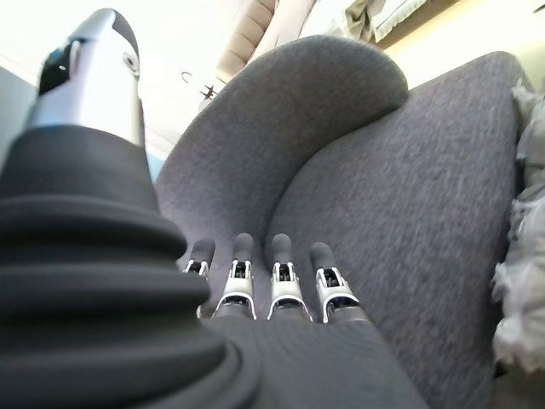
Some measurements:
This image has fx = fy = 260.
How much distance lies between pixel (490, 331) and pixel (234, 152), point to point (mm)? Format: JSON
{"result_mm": 702}

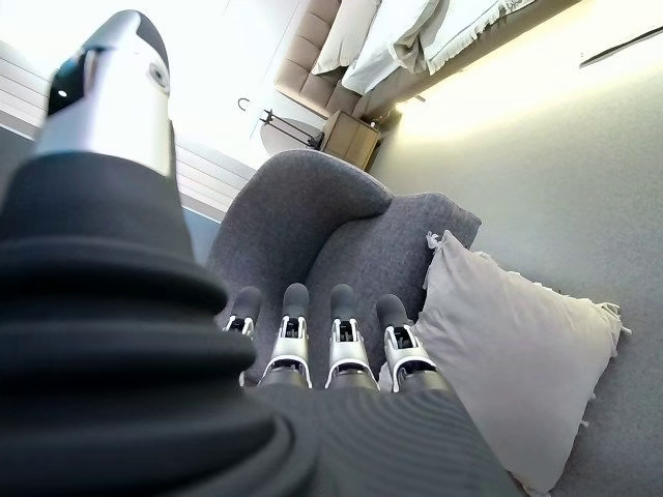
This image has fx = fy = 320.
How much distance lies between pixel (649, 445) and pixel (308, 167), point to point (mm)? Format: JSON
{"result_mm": 899}

